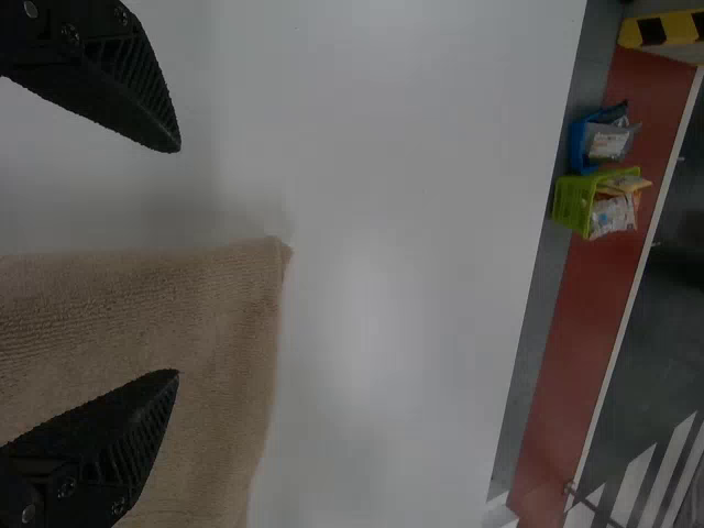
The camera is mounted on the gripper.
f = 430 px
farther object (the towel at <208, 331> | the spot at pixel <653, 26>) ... The spot at pixel <653, 26>
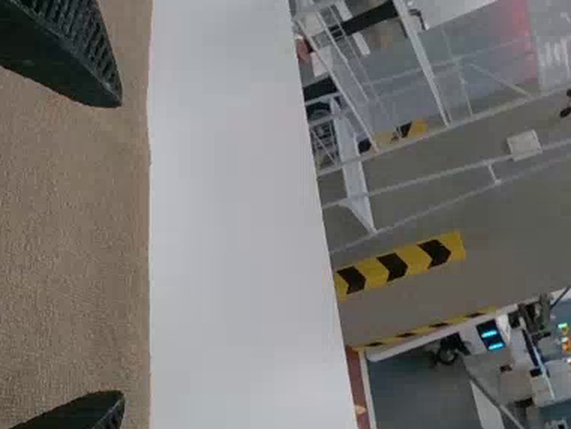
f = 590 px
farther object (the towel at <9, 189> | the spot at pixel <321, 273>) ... The spot at pixel <321, 273>
